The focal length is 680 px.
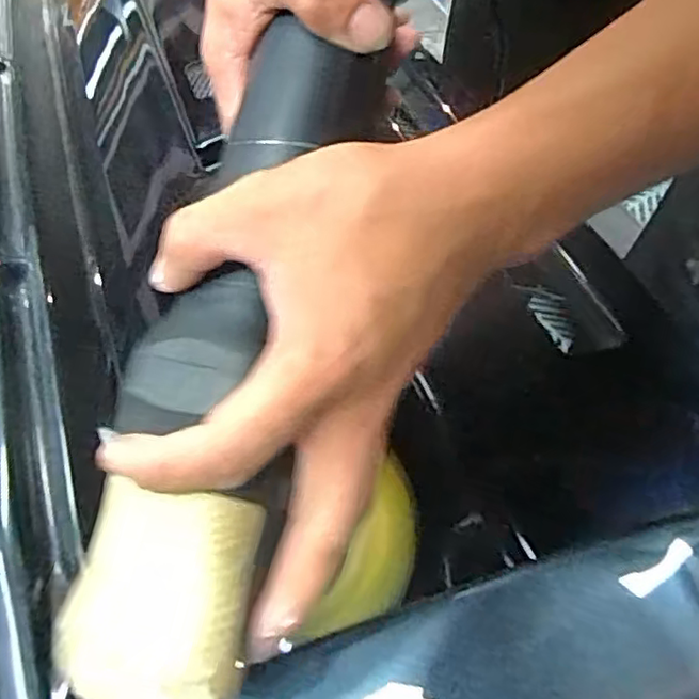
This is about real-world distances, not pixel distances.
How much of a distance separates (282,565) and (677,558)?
171 millimetres

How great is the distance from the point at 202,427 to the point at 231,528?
39 millimetres

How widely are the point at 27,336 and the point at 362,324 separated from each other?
0.25 m

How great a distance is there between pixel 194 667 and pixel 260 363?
0.09 meters

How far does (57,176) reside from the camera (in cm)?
47.3

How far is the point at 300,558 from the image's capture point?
23.2cm

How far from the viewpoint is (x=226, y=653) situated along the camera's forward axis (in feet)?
0.72

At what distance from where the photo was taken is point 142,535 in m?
0.23

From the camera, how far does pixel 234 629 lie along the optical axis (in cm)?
22.4

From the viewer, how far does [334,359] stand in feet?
0.67

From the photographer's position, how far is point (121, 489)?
9.34 inches

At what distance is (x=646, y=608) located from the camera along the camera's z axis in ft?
0.99

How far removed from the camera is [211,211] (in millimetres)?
222

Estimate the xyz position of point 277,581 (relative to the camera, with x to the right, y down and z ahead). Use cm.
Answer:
(-2.6, 7.4, 23.4)

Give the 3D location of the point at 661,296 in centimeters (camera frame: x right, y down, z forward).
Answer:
(20.9, -4.1, 50.5)

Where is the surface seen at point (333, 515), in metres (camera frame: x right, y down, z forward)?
(-0.007, 0.052, 0.229)

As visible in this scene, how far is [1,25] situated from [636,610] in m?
0.67
